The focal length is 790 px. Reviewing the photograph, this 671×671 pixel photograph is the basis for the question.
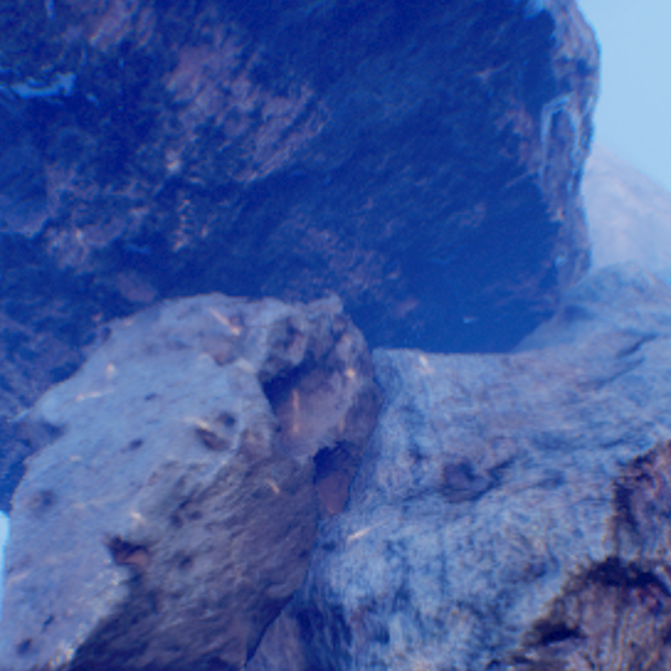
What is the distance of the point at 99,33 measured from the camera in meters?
5.83

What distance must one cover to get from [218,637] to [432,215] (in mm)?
4448

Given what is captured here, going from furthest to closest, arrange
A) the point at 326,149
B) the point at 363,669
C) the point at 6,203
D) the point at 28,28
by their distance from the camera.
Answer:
the point at 326,149 > the point at 6,203 > the point at 28,28 > the point at 363,669

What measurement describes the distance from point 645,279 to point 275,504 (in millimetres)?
4831

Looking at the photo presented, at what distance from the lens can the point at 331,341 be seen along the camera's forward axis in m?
6.71

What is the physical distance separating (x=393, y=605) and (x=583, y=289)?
533 centimetres

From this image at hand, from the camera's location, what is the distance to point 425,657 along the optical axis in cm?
404

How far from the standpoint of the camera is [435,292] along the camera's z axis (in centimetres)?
869

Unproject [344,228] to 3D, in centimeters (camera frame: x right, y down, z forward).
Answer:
(8, -90, 765)

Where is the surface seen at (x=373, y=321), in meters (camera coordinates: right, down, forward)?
(0.39, -0.07, 8.17)

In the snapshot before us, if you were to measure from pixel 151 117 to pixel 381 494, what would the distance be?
3272mm

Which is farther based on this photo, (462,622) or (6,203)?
(6,203)

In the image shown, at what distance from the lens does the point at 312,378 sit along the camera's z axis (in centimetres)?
664

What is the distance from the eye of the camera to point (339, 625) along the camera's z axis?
4732 mm

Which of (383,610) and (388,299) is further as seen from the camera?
(388,299)

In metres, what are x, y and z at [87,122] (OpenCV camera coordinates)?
(-1.78, -1.45, 6.15)

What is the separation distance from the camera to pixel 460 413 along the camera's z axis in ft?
20.7

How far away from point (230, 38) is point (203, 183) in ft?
3.44

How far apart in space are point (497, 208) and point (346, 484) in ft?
10.0

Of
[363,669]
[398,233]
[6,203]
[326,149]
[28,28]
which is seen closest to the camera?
[363,669]

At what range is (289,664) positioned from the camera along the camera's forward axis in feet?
16.3

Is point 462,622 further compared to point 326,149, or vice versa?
point 326,149

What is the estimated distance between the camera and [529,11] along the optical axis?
21.8ft
